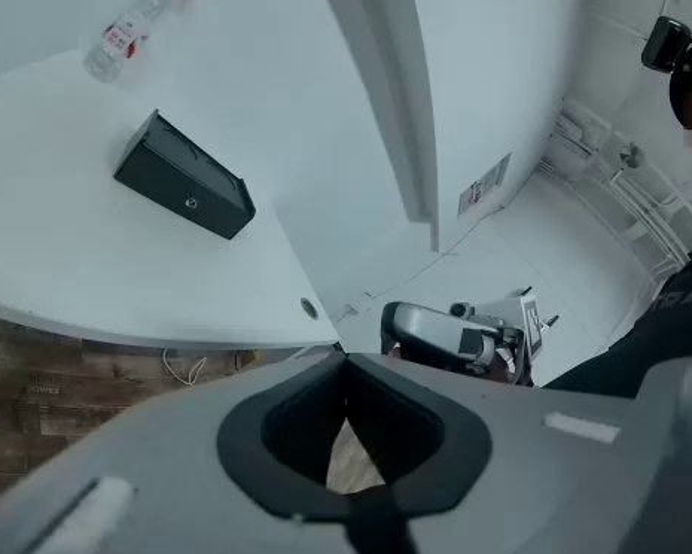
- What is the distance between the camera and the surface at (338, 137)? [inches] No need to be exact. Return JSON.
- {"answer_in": 29}
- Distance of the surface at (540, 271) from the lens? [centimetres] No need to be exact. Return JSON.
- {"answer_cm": 178}
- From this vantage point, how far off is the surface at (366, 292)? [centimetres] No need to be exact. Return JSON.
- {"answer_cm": 219}
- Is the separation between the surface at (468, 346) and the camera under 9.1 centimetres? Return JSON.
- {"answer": false}
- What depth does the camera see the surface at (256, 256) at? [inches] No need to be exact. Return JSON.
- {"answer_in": 19}
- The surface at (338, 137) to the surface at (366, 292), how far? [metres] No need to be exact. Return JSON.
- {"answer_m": 1.61}
